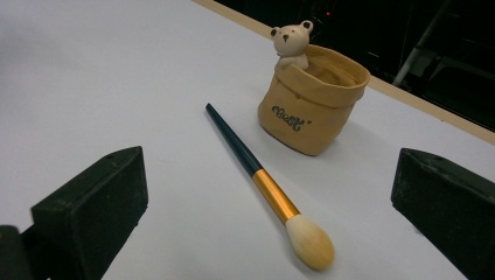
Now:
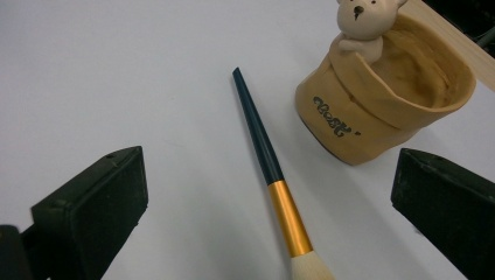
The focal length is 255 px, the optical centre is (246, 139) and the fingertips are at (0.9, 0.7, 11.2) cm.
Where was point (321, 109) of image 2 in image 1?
[279, 113]
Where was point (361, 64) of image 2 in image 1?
[297, 70]
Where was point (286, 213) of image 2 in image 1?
[272, 190]
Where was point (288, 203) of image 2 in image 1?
[271, 183]
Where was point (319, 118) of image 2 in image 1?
[279, 122]
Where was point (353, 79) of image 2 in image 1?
[295, 82]
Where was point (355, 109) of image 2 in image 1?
[302, 103]
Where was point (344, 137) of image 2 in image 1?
[301, 129]
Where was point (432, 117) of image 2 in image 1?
[353, 93]
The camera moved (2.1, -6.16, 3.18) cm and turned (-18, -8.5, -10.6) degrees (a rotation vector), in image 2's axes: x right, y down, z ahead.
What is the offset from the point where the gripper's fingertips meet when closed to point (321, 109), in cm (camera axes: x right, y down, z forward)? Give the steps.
In image 1: (279, 113)
Lens distortion: small
Corrected for the turn = (279, 113) rotated by (18, 8.5, 10.6) degrees = (336, 36)
Shift in y = 36 − 109 = -73 px
Pixels from centre = 36 − 139 = -103 px
Depth = (focal length × move down − pixels from centre × move ahead) ÷ shift = (255 × (-6.16) − (-103) × 3.18) ÷ (-73) = (-1570.8 − (-327.54)) ÷ (-73) = -1243.26 ÷ (-73) = 17.0 cm
Right of the camera = (x − centre x) × depth ÷ focal length = (321 − 246) × 17.0 ÷ 255 = 5.0 cm
Down from the camera = (y − centre y) × depth ÷ focal length = (109 − 139) × 17.0 ÷ 255 = -2.0 cm
Offset = (right, down, depth) − fingertips = (5.0, -2.0, 17.0) − (0.9, 0.7, 11.2) = (4.1, -2.7, 5.8) cm
Between the fingers? no
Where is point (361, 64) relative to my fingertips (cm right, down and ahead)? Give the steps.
In image 1: (297, 70)
Lens distortion: small
Corrected for the turn = (297, 70) rotated by (18, 8.5, 10.6) degrees = (372, -16)
Shift in y = -16 − 64 = -80 px
Pixels from centre = -16 − 139 = -155 px
Depth = (focal length × move down − pixels from centre × move ahead) ÷ shift = (255 × (-6.16) − (-155) × 3.18) ÷ (-80) = (-1570.8 − (-492.9)) ÷ (-80) = -1077.9 ÷ (-80) = 13.5 cm
Right of the camera = (x − centre x) × depth ÷ focal length = (361 − 246) × 13.5 ÷ 255 = 6.1 cm
Down from the camera = (y − centre y) × depth ÷ focal length = (64 − 139) × 13.5 ÷ 255 = -4.0 cm
Offset = (right, down, depth) − fingertips = (6.1, -4.0, 13.5) − (0.9, 0.7, 11.2) = (5.2, -4.7, 2.3) cm
Between the fingers? no
